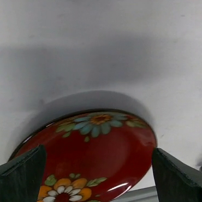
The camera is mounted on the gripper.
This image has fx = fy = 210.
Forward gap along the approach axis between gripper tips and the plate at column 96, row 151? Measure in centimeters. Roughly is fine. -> That'd be 4 centimeters.
